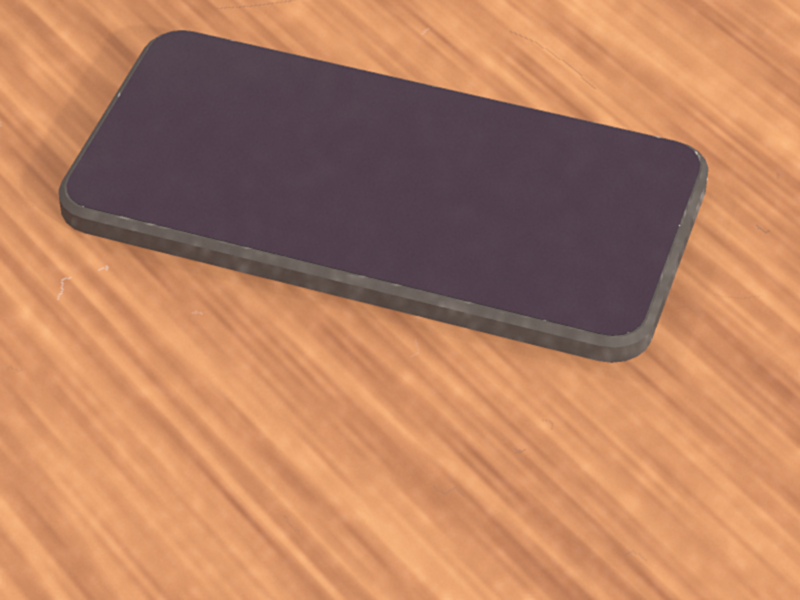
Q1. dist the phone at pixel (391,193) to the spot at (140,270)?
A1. 6.0 cm.

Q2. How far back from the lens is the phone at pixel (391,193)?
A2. 57.1 cm.

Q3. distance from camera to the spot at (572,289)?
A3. 55.0 cm.

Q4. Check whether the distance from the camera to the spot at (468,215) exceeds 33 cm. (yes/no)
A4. Yes.

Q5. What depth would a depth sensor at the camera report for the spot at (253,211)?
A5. 56.7 cm.

